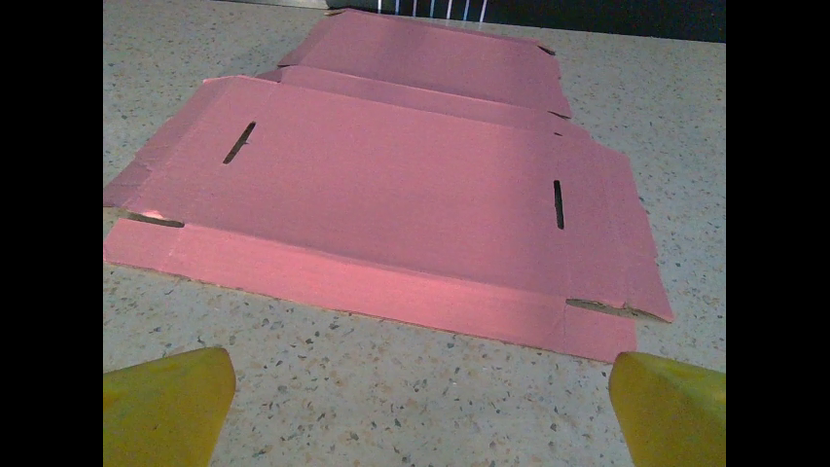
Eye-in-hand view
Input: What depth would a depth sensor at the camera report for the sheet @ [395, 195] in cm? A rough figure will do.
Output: About 23 cm.
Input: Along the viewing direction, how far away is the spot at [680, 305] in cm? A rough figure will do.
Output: About 20 cm.
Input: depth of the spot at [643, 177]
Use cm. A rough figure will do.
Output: About 26 cm.
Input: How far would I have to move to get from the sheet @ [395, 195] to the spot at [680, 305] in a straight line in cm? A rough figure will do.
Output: About 17 cm.
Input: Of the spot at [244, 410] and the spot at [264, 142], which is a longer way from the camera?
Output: The spot at [264, 142].
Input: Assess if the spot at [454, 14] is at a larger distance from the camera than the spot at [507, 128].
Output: Yes.
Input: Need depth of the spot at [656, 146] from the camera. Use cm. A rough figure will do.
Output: About 29 cm.
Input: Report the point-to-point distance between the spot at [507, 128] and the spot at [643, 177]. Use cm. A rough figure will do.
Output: About 10 cm.
